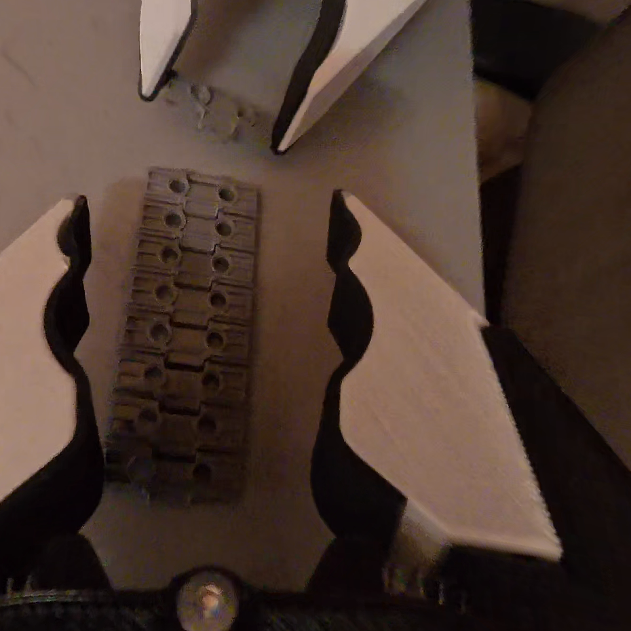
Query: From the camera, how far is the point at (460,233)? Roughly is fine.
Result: 0.21m
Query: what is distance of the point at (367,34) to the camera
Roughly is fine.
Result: 0.15m
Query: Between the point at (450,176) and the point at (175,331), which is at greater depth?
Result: the point at (450,176)
